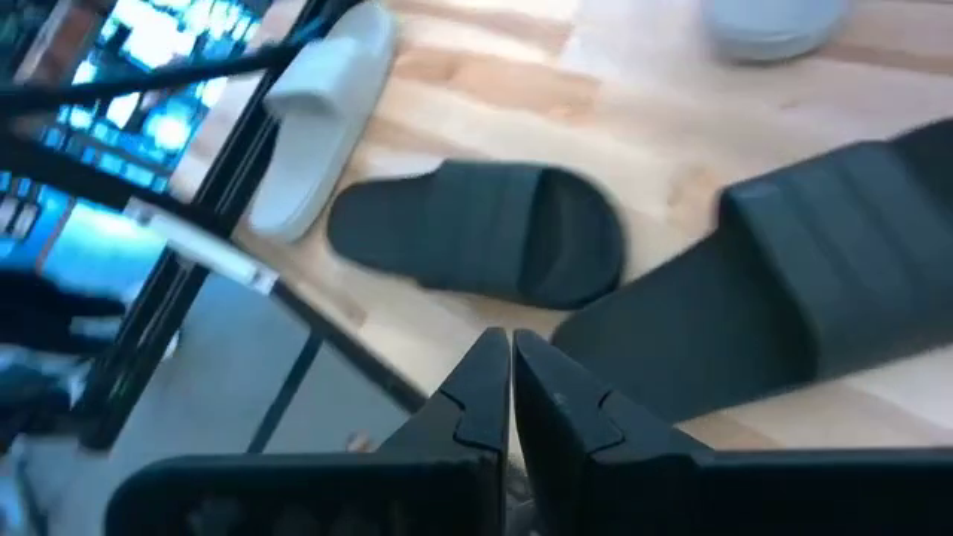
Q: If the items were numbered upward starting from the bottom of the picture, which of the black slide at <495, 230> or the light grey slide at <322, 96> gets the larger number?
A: the light grey slide
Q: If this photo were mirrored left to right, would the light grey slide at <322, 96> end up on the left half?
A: no
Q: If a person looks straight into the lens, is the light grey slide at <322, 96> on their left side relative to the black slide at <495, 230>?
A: no
